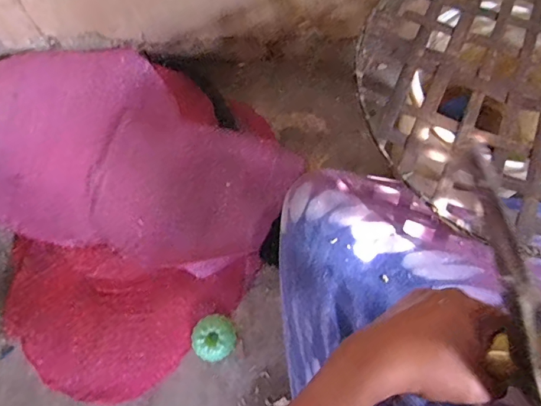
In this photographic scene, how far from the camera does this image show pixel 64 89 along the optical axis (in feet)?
2.579

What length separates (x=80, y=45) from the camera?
80.3cm

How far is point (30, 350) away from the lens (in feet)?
2.202

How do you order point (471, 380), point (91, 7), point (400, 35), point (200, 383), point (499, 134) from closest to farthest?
point (471, 380) → point (499, 134) → point (400, 35) → point (200, 383) → point (91, 7)

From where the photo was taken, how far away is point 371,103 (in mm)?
485

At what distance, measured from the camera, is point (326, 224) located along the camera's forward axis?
1.712 ft

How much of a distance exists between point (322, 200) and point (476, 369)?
0.269 meters

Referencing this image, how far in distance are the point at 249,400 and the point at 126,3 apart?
61.8cm

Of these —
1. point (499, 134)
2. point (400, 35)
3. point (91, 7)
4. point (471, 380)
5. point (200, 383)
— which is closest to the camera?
point (471, 380)

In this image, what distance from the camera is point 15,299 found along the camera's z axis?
2.299 ft

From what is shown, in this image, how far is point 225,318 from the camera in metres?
0.658

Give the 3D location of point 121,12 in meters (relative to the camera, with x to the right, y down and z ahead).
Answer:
(-0.236, -0.306, 0.727)

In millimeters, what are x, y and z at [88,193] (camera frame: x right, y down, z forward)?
(-285, -17, 743)

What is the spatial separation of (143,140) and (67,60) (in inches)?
8.04

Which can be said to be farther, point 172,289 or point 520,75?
point 172,289

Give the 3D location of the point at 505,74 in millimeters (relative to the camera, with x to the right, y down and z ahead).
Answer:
(278, -152, 494)

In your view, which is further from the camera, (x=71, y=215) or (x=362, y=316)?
(x=71, y=215)

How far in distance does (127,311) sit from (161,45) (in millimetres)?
443

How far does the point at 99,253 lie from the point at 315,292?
0.365 meters

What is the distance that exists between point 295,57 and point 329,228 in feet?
1.284

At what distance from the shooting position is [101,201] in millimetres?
737

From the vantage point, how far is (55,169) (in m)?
0.755

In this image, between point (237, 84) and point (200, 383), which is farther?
point (237, 84)
